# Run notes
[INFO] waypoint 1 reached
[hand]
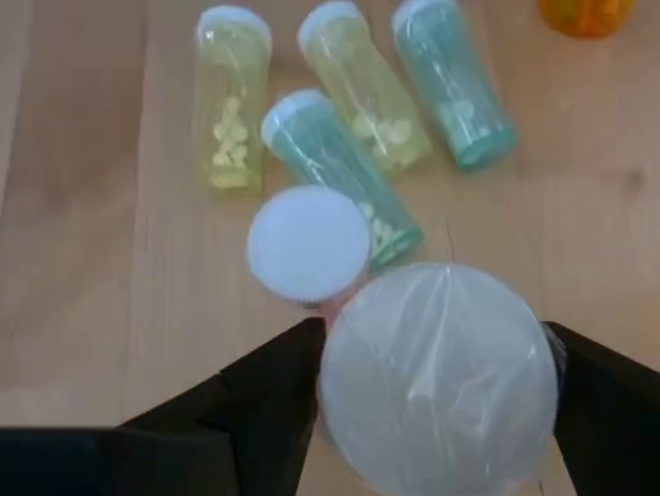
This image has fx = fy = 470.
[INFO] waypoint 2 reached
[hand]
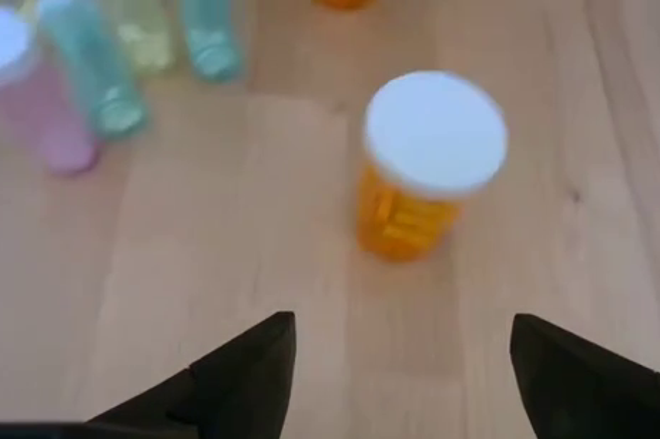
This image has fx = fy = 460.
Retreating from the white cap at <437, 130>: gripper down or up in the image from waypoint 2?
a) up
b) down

b

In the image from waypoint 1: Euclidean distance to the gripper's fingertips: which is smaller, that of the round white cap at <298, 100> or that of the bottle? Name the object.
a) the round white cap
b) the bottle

a

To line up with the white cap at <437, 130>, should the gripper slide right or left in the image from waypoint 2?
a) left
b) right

b

